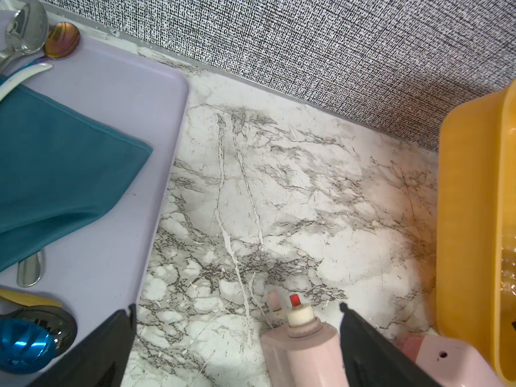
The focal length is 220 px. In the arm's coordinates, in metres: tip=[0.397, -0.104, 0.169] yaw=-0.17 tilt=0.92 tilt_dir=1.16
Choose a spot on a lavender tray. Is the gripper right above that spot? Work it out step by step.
Lavender tray: at (142, 187)
Spot straight below the gripper: (186, 307)
Gap right in the image ≈ -0.064 m
Gap up in the image ≈ 0.124 m
Image right, in the arm's axes = (cos(yaw), sin(yaw)) = (cos(-0.17), sin(-0.17)) = (0.986, -0.169)
Image up, in the arm's axes = (-sin(yaw), cos(yaw)) = (0.169, 0.986)
Move = gap right * image right + gap up * image up = -0.064 * (0.986, -0.169) + 0.124 * (0.169, 0.986) = (-0.042, 0.133) m
Target = tip + move = (0.397, -0.104) + (-0.042, 0.133) = (0.355, 0.029) m
Length of the move = sqrt((-0.042)^2 + 0.133^2) = 0.139 m
Lined up (within 0.02 m)? 0.139 >= 0.02, so no
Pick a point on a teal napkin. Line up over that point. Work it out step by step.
Teal napkin: at (31, 168)
Spot straight below the gripper: (186, 307)
Gap right in the image ≈ -0.176 m
Gap up in the image ≈ 0.128 m
Image right, in the arm's axes = (cos(yaw), sin(yaw)) = (cos(-0.17), sin(-0.17)) = (0.986, -0.169)
Image up, in the arm's axes = (-sin(yaw), cos(yaw)) = (0.169, 0.986)
Move = gap right * image right + gap up * image up = -0.176 * (0.986, -0.169) + 0.128 * (0.169, 0.986) = (-0.152, 0.156) m
Target = tip + move = (0.397, -0.104) + (-0.152, 0.156) = (0.245, 0.052) m
Length of the move = sqrt((-0.152)^2 + 0.156^2) = 0.218 m
Lined up before the move (within 0.02 m)? 0.218 >= 0.02, so no
